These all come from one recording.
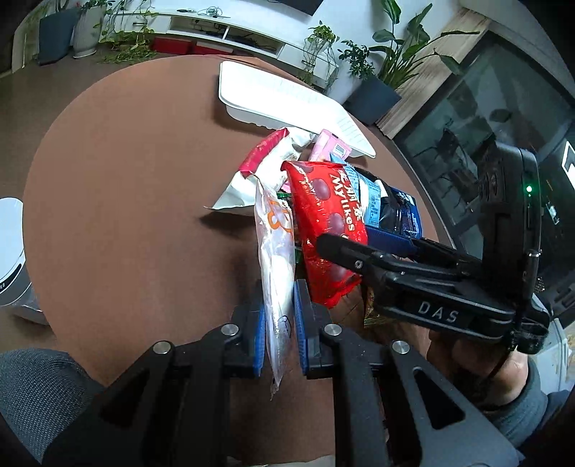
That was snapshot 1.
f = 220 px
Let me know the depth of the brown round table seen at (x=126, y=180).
approximately 18.3 cm
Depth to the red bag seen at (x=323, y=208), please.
approximately 17.3 cm
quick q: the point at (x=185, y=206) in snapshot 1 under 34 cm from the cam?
yes
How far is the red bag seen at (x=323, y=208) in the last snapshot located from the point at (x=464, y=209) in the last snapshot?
approximately 332.7 cm
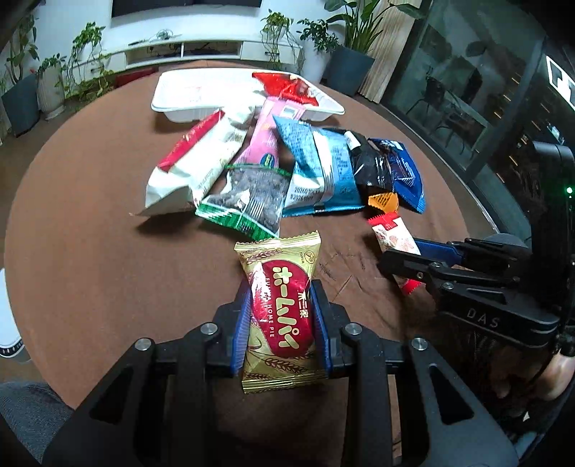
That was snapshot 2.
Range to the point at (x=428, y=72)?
approximately 196.5 cm
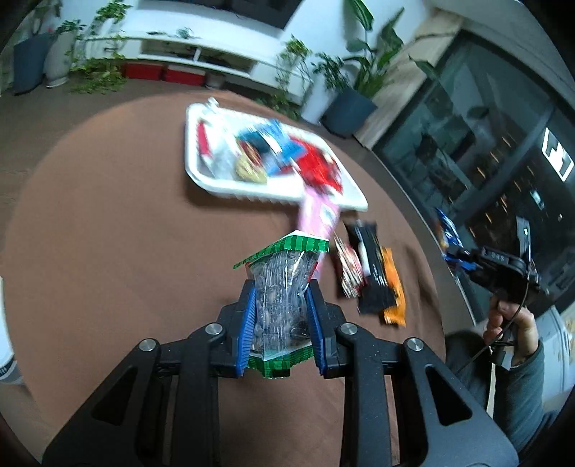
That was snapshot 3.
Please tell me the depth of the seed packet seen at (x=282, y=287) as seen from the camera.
approximately 11.4 cm
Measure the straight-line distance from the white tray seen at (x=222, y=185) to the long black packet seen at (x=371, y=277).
approximately 19.5 cm
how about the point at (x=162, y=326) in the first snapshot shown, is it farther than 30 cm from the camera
no
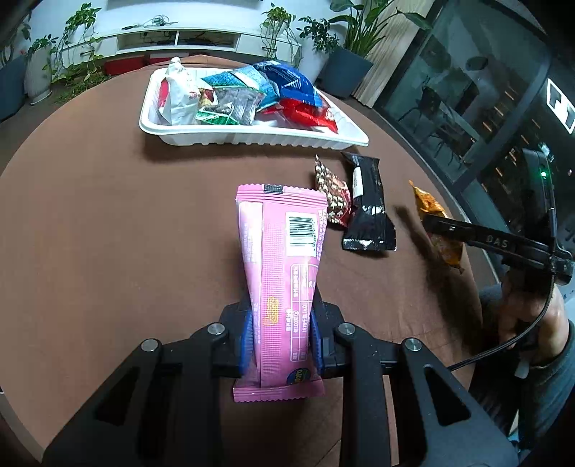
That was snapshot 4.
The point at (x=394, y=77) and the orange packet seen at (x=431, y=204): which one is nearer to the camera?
the orange packet seen at (x=431, y=204)
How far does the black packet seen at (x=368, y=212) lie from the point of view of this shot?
approximately 19.9 cm
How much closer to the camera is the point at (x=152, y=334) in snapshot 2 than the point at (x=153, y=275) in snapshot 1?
4.5 cm
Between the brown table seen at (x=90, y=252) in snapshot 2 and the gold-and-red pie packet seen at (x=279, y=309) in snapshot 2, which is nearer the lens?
the gold-and-red pie packet
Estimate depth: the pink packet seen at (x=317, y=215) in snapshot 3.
approximately 24.7 cm
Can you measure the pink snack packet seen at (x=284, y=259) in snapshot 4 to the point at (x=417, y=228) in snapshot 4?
approximately 22.7 cm
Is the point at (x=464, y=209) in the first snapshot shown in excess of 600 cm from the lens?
no
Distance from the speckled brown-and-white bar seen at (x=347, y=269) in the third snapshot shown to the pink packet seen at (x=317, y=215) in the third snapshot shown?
approximately 7.2 cm
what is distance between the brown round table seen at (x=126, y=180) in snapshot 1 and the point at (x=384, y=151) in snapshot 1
approximately 64.9 cm
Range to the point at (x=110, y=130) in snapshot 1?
approximately 19.8 cm
